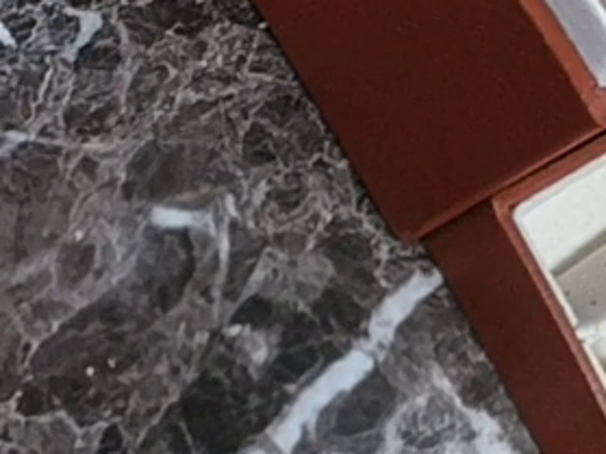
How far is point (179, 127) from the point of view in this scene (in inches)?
5.23

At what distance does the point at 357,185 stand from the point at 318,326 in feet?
0.095

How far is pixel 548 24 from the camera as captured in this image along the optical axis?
0.092 m

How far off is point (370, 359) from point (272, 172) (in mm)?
38

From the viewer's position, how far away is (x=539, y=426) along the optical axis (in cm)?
13.5

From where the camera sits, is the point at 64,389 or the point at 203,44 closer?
the point at 64,389

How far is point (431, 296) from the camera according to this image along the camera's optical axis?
14.0 cm

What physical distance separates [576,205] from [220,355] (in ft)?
0.277

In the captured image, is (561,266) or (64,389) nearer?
(64,389)

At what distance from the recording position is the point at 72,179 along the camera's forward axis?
12.3cm

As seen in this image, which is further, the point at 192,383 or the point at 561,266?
the point at 561,266

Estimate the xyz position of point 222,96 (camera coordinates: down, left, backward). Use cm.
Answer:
(-2.4, 1.5, -13.8)

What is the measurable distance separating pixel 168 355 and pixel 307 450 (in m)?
0.029

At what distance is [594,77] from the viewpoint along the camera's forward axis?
0.304 ft

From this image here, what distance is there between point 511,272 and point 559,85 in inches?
1.65

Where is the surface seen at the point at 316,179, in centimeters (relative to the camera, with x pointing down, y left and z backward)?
(-0.9, -0.2, -13.9)

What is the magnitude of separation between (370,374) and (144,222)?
0.157 feet

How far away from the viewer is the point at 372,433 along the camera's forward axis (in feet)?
0.419

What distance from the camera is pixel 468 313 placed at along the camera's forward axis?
5.49 inches

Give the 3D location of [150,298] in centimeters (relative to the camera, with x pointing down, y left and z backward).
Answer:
(1.2, 2.5, -12.2)

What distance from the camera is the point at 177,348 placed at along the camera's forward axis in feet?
0.396
